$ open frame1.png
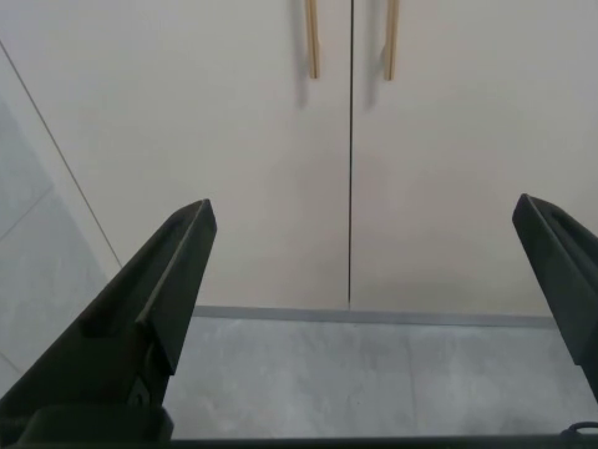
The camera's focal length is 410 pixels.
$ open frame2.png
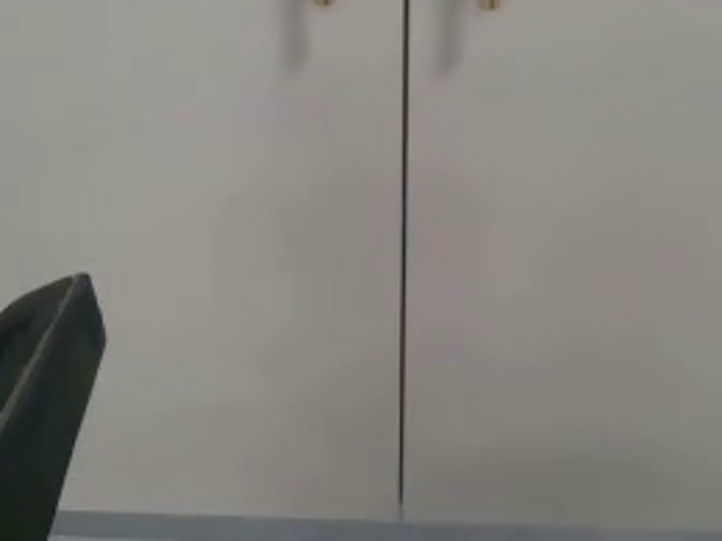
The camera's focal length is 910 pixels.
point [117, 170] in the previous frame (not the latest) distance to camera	22.5 in
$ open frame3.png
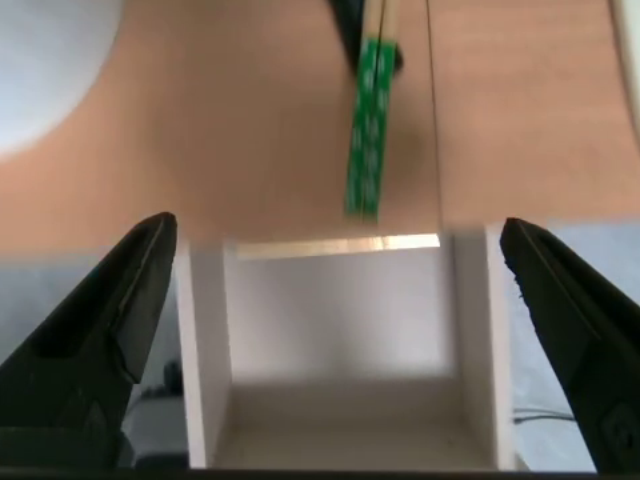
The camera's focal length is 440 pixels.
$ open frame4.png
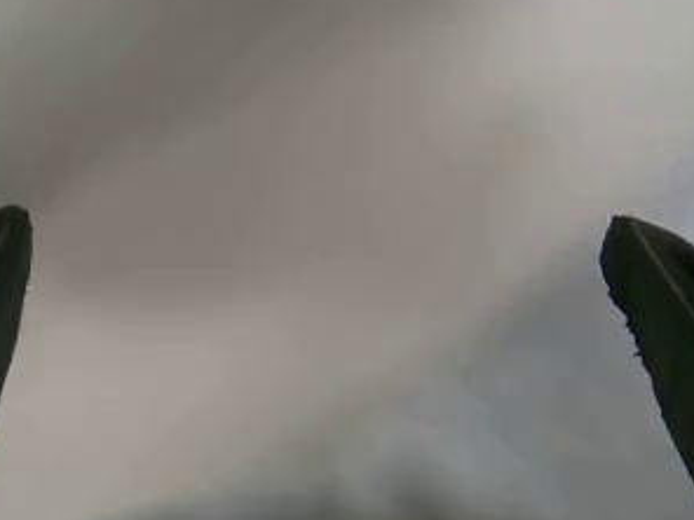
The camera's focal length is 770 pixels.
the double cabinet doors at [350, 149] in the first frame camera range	19.8 in
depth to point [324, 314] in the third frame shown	24.1 in
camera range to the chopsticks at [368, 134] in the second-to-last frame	8.3 in
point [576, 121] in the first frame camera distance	17.1 in
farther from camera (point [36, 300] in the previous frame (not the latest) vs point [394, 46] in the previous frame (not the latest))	point [36, 300] in the previous frame (not the latest)
